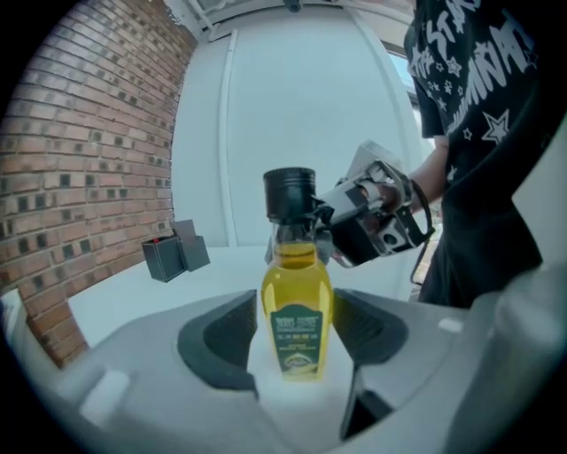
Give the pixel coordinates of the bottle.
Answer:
(297, 302)

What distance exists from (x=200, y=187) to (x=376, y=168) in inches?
29.17

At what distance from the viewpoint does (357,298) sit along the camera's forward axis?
0.07 m

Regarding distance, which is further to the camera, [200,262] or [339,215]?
[200,262]

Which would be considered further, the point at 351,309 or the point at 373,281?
the point at 373,281

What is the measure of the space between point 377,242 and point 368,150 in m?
0.12

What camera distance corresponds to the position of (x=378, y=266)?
32.4 cm

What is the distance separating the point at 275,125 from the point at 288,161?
0.638 ft

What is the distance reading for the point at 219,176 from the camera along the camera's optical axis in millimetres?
583

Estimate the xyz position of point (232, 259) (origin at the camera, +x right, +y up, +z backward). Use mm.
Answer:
(-207, -125, -460)

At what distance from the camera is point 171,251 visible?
311mm

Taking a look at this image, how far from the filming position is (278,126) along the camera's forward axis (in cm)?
53.5

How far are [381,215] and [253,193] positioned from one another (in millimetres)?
541

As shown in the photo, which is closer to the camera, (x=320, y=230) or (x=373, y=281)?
(x=320, y=230)

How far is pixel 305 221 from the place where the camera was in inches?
2.92

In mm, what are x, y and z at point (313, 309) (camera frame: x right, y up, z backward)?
(14, -48, -69)

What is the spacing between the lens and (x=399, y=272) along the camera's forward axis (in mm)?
278

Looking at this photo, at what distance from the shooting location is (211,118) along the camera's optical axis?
539 mm
